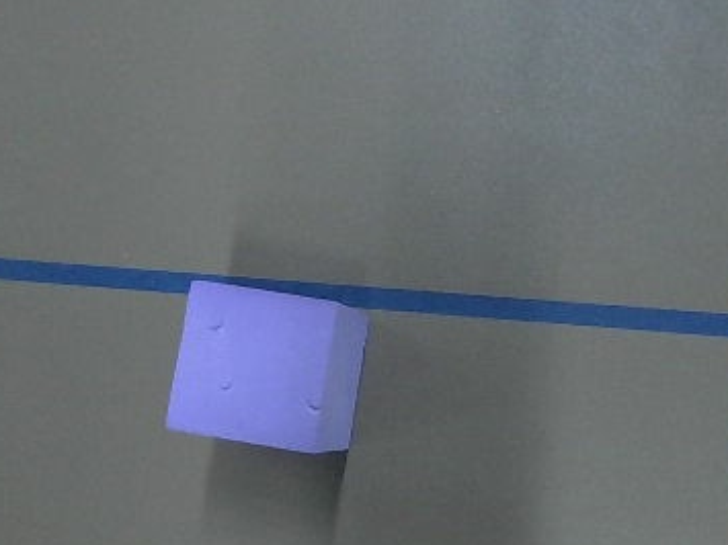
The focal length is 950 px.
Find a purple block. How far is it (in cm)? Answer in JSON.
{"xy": [269, 361], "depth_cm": 37.2}
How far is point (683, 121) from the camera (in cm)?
42.3
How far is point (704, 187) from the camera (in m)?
0.419
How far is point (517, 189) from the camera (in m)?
0.428
